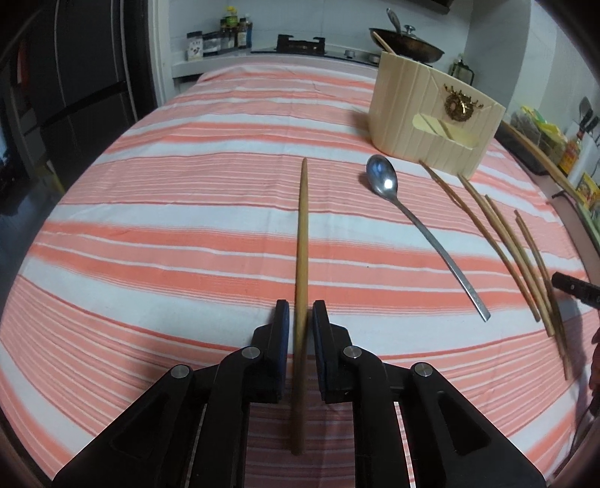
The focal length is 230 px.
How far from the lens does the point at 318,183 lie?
20.0cm

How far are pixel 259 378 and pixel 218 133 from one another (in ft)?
0.894

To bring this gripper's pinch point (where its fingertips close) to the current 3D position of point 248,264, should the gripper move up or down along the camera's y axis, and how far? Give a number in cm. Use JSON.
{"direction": "up", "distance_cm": 2.4}

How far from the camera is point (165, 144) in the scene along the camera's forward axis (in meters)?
0.234

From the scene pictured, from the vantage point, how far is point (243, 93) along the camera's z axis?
1.209 feet

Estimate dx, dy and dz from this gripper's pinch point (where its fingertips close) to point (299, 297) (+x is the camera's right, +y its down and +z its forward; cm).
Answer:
(0.1, -0.6, 0.1)

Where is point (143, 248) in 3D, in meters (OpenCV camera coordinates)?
(-0.113, 0.000, 0.143)

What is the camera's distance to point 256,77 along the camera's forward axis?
1.516 ft

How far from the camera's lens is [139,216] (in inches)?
6.36

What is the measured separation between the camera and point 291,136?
252 millimetres

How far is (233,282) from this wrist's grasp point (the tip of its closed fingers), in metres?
0.041

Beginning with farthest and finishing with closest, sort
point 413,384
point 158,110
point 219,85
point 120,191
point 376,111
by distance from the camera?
point 219,85
point 158,110
point 376,111
point 120,191
point 413,384

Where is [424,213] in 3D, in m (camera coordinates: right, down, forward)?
(0.117, -0.032, 0.189)

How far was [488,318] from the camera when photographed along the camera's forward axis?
0.126 meters

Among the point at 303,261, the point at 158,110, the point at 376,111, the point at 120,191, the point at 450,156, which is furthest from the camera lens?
the point at 158,110

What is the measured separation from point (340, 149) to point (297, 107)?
0.142m

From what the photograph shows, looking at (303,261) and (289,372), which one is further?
(303,261)

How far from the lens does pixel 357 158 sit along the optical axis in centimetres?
23.3

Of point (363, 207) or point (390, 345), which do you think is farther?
point (363, 207)

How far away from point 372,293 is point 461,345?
0.245 ft

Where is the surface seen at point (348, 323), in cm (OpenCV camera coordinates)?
(2.9, 4.2, 12.5)

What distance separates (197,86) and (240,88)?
0.505ft

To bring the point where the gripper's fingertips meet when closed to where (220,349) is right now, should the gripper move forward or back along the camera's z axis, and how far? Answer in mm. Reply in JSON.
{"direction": "back", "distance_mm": 21}

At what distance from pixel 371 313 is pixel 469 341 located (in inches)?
3.08

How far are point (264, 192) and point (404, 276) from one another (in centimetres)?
12.7

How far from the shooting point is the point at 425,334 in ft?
0.397

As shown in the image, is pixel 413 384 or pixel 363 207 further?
pixel 363 207
